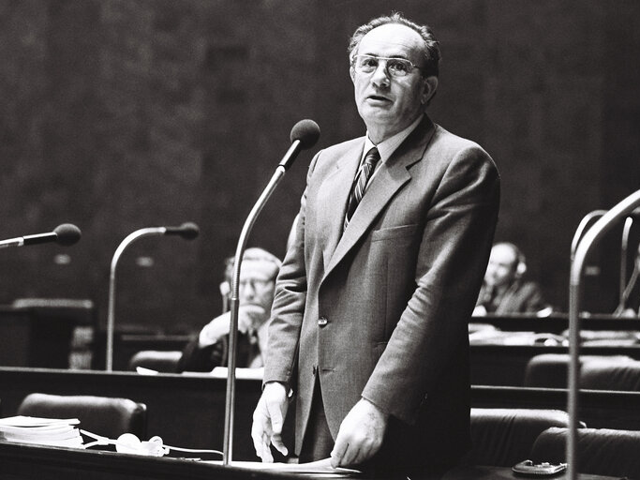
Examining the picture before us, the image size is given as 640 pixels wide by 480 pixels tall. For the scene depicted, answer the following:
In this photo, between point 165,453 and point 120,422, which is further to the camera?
point 120,422

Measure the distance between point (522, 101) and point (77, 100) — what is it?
4.40 m

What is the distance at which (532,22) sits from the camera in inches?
759

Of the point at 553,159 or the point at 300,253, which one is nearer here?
the point at 300,253

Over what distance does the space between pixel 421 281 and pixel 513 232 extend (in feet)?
48.5

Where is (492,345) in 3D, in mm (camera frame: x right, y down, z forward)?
(785, 480, 9448)

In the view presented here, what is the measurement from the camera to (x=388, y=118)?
4.61 meters

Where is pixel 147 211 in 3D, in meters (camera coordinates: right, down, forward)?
(-1.67, -0.28, 20.06)

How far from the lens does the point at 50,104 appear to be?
20.4 meters

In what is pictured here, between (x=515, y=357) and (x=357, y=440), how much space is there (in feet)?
17.5

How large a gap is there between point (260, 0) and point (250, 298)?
11.5 metres

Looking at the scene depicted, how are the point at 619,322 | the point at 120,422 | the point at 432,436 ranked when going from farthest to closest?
1. the point at 619,322
2. the point at 120,422
3. the point at 432,436

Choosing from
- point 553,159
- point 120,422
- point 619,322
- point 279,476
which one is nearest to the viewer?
point 279,476

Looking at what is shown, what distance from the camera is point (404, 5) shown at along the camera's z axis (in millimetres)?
19409

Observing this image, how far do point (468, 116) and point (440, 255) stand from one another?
49.0 ft

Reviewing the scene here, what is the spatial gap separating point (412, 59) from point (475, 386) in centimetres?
234

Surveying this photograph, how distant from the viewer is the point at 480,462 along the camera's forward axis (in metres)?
5.63

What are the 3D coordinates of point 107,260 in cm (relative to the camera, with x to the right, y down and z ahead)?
(-206, 19, 2007)

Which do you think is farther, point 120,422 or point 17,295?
point 17,295

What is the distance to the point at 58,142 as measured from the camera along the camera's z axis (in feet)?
66.8

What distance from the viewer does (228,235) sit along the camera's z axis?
782 inches

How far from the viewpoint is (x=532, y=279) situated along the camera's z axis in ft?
61.9

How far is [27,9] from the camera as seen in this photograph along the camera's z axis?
20522mm
